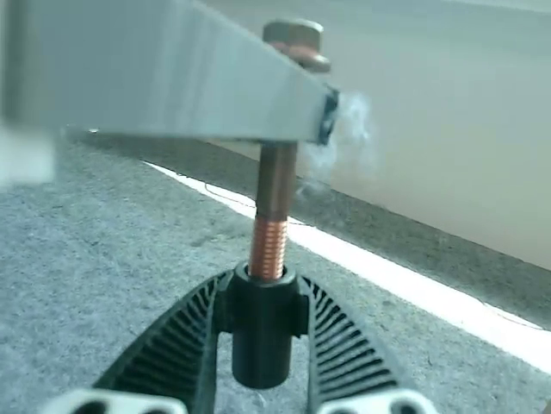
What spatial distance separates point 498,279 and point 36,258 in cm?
43.8

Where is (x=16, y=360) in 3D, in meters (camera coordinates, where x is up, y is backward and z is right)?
(-0.099, -0.250, -0.174)

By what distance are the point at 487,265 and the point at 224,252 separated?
27.8 cm

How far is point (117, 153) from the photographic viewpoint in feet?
1.873

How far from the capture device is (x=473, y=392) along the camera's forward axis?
0.888 ft

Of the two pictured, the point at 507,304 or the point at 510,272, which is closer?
the point at 507,304

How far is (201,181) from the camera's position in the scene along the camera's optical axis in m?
0.518

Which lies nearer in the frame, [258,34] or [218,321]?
[218,321]

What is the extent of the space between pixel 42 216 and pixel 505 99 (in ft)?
1.598

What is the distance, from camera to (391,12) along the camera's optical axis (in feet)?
1.403

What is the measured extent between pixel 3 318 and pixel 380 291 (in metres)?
0.301

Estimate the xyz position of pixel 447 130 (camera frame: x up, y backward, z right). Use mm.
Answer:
(86, -435, 181)

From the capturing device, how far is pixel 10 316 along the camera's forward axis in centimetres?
28.2

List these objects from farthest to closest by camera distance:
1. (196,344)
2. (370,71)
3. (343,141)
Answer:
(343,141)
(370,71)
(196,344)

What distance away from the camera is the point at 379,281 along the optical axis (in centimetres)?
36.9

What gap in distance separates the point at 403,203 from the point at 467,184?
0.262 feet

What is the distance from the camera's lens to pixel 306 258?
390 millimetres

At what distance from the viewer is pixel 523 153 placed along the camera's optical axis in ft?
1.312

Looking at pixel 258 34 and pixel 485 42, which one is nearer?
pixel 485 42

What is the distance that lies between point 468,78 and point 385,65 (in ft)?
0.304

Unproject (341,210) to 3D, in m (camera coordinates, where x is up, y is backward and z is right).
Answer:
(-0.003, -0.490, 0.071)

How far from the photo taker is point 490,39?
38.4cm

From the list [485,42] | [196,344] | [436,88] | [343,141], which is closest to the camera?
[196,344]
